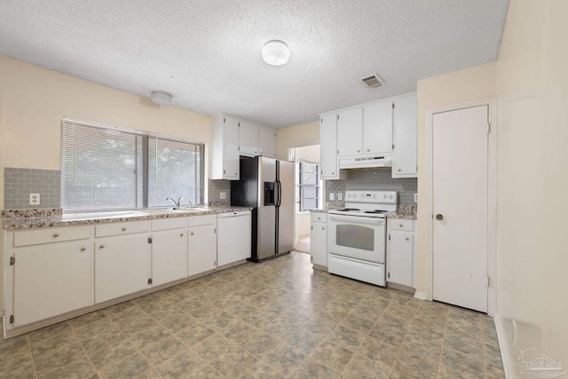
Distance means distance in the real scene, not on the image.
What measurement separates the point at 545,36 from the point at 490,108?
1739mm

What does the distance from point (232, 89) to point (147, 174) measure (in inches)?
67.2

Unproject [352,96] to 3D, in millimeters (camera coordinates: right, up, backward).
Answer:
(926, 1255, -3160)

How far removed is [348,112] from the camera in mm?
3535

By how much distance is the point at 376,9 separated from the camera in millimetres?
1657

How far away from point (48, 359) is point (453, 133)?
13.0ft

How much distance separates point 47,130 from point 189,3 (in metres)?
2.15

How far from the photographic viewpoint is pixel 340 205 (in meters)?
3.94

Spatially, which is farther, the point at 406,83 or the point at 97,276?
the point at 406,83

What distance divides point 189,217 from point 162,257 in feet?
1.89

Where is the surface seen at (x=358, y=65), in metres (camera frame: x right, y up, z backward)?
(0.76, 1.27, -2.40)

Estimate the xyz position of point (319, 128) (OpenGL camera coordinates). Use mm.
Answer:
(644, 1125, -4309)

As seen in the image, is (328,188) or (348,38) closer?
(348,38)

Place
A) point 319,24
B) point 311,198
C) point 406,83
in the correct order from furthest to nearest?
point 311,198 → point 406,83 → point 319,24

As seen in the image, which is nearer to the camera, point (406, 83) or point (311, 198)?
point (406, 83)

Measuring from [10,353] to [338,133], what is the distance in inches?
158

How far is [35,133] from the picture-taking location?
241 centimetres

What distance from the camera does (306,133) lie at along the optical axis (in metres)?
4.50

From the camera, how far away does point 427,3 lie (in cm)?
161

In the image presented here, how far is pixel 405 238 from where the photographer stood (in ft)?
9.20

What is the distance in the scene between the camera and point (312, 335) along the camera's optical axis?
76.4 inches

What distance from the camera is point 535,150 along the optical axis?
3.29 ft

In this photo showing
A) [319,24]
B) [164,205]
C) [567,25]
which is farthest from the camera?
[164,205]
